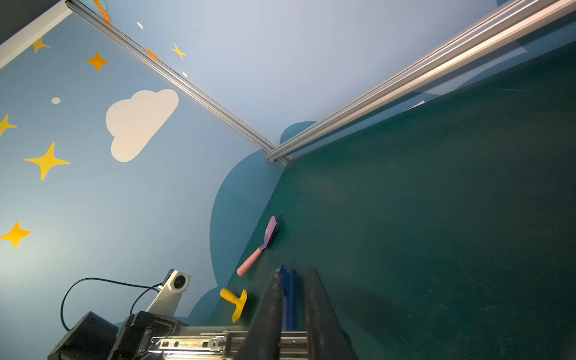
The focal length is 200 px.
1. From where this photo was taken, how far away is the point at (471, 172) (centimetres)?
Around 24.5 cm.
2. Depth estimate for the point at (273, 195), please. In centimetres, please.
The camera is 85.6 cm from the point at (273, 195).
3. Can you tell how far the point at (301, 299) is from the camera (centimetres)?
It's roughly 37.8 cm from the lens.
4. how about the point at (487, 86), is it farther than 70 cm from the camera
nope
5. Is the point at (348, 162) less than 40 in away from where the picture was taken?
yep
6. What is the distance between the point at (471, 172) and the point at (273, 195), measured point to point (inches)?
Around 27.0 in.
